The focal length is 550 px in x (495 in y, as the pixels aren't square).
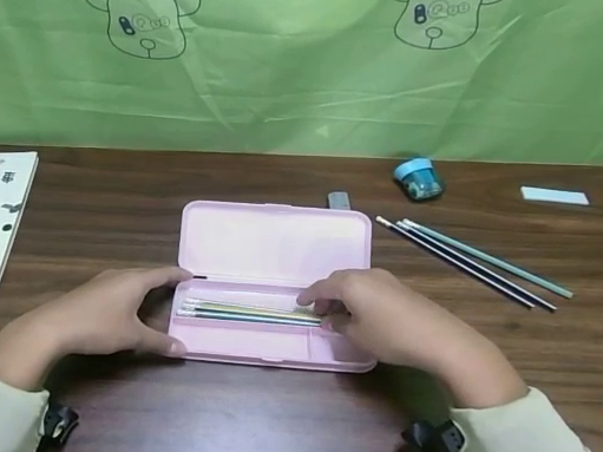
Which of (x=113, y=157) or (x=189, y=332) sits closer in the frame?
(x=189, y=332)

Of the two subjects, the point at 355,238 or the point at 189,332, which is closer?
the point at 189,332

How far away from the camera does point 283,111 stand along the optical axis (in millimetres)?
674

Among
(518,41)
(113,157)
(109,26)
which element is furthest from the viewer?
(113,157)

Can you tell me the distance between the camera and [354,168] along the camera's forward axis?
755 mm

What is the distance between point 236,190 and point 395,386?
0.999 feet

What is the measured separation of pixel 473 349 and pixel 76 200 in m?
0.461

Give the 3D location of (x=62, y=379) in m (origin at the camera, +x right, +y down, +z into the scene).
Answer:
(-0.230, 0.165, 0.520)

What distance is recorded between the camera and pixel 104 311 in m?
0.446

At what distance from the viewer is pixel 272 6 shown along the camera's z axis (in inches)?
21.20

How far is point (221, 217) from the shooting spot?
0.582 meters

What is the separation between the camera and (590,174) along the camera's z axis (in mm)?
784

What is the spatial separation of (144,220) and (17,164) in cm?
19.4

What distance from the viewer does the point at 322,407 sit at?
531 mm

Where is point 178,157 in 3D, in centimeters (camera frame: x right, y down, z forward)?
(-16.8, -10.3, 73.2)

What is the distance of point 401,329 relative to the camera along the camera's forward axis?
45.3cm

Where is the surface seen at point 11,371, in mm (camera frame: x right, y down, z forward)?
(-217, 122, 397)

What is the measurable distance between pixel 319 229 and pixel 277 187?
13.0cm

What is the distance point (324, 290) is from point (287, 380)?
0.332ft

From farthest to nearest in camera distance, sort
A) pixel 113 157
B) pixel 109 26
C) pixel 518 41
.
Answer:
pixel 113 157
pixel 518 41
pixel 109 26

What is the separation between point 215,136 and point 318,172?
146 millimetres

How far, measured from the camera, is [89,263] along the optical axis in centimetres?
58.4
